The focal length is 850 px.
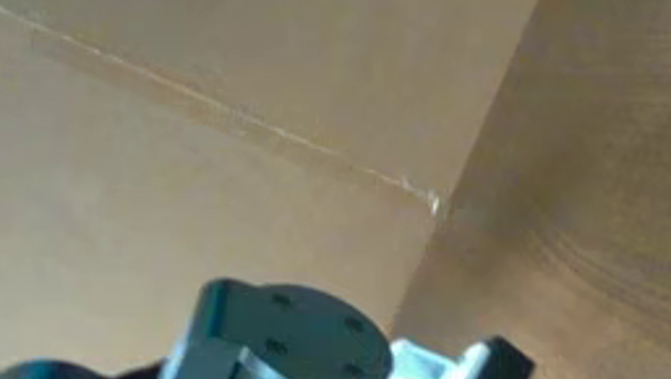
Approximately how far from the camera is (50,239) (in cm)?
91.0

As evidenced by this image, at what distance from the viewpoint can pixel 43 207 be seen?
0.905m

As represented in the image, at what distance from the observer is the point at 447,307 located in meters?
0.835

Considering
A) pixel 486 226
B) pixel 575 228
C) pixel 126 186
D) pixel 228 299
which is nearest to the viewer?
pixel 228 299

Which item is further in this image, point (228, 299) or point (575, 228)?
point (575, 228)

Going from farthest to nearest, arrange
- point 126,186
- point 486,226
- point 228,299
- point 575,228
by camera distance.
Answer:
point 126,186 > point 486,226 > point 575,228 > point 228,299

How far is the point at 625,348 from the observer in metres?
0.509

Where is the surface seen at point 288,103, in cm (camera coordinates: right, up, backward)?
(-4.8, 9.1, -92.4)

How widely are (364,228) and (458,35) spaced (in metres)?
0.237

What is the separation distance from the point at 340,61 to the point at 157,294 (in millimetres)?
317

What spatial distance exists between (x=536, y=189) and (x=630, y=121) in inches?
5.42

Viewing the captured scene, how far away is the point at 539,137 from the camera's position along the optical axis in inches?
30.92

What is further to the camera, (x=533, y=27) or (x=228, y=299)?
(x=533, y=27)

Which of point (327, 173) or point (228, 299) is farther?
point (327, 173)

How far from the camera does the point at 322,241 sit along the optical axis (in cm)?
94.9

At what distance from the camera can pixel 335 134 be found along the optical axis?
93.5 cm

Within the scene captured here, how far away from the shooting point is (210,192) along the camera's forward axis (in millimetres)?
926

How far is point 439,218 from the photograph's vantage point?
960 mm

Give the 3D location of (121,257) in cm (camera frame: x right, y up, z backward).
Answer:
(-22.3, -7.3, -92.1)

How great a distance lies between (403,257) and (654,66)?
41.3cm

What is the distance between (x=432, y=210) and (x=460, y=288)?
15.5 centimetres

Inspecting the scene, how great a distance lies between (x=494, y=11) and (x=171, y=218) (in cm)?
41.7

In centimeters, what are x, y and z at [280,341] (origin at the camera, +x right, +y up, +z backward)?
(-1.7, -5.0, -27.9)
